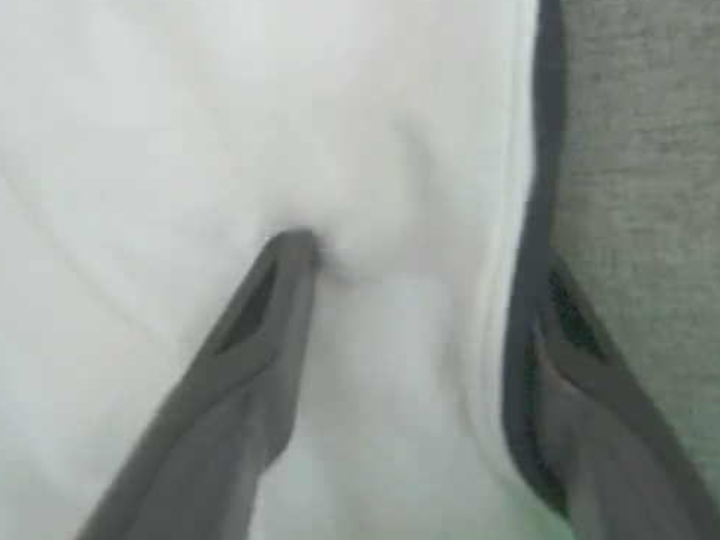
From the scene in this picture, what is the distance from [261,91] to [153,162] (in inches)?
0.94

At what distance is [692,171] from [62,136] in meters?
0.10

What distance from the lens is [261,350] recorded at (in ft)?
0.29

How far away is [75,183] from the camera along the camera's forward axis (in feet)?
0.42

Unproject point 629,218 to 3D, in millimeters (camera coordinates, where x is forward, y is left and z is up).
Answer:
(88, -33, 6)

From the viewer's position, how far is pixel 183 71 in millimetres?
119

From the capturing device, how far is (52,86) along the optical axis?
129 mm

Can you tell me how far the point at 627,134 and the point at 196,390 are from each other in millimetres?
59

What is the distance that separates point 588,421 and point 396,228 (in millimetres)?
39

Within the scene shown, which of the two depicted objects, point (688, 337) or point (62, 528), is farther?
point (62, 528)

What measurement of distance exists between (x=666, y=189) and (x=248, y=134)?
0.06m

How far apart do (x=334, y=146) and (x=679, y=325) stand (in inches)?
2.15

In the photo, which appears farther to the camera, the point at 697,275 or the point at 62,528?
the point at 62,528

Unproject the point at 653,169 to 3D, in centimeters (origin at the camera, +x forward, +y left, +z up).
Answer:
(8.6, -3.6, 1.2)

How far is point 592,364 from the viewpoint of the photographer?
8.3 cm

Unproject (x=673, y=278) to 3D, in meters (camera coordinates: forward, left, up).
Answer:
(0.086, -0.037, -0.001)

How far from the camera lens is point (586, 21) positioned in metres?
0.09

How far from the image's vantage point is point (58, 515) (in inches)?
5.25

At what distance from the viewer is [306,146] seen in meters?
0.11

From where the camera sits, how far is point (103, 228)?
0.417ft
